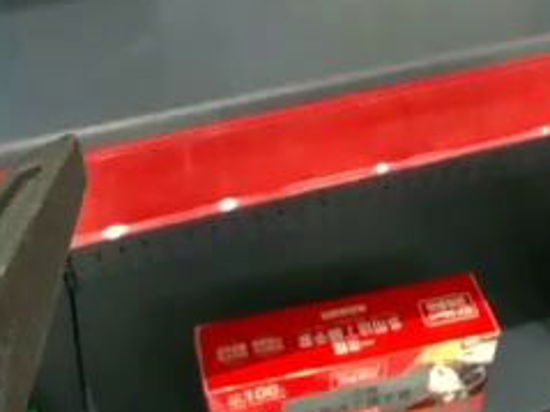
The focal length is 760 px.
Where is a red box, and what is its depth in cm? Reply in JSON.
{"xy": [346, 369], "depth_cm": 59.4}
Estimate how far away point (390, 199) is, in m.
0.889
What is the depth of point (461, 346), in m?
0.610
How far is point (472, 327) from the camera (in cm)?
61.2
